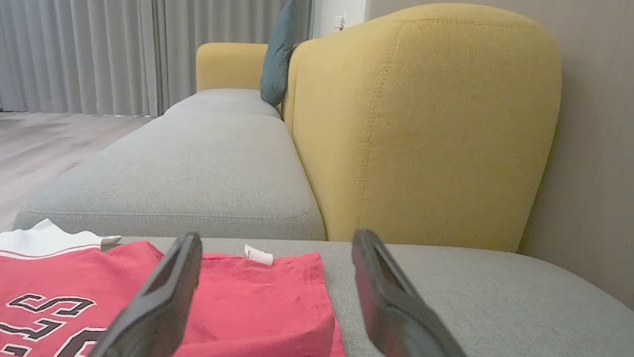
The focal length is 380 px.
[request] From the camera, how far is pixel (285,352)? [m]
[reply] It's about 0.226 m away.
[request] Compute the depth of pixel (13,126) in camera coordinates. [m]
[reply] Pixel (13,126) sits about 2.739 m away.
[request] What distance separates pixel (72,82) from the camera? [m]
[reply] I'd estimate 3.393 m.
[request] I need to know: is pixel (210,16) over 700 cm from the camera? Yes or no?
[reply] No
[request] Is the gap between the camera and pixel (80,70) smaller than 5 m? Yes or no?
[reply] Yes
